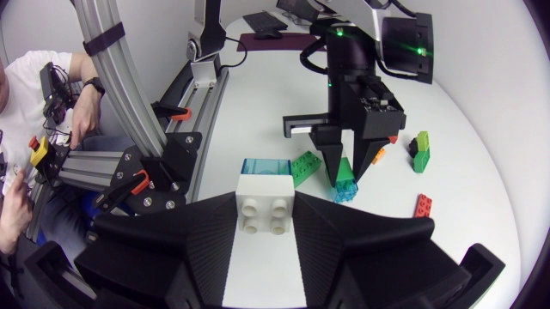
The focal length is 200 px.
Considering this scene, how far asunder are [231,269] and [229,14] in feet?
9.545

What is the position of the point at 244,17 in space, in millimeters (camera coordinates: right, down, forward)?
(-153, -848, 1100)

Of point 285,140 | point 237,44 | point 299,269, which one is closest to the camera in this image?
point 299,269

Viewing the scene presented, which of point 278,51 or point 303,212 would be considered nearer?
point 303,212

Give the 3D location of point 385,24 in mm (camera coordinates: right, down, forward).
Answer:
(108, -110, 129)

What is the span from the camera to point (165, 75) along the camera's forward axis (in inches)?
68.58

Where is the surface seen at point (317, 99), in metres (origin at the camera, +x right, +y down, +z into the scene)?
(0.123, -0.112, 0.460)

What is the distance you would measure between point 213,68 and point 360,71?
0.347 m

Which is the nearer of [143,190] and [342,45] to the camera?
[342,45]

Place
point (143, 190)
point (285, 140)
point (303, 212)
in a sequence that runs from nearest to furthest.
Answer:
point (303, 212) < point (143, 190) < point (285, 140)

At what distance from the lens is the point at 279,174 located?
0.115 meters

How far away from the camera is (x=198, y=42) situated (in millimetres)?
364

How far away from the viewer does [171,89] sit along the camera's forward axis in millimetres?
1875

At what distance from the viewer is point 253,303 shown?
18.7cm

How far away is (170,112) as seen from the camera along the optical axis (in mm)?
345

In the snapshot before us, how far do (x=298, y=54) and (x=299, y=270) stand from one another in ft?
2.164

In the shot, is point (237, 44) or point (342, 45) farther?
point (237, 44)

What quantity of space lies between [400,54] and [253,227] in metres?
0.183

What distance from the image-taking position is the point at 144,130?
18.9 cm

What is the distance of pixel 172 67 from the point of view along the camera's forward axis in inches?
73.28

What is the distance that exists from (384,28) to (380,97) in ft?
0.221

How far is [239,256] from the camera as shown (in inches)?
9.11

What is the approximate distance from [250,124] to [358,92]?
266mm
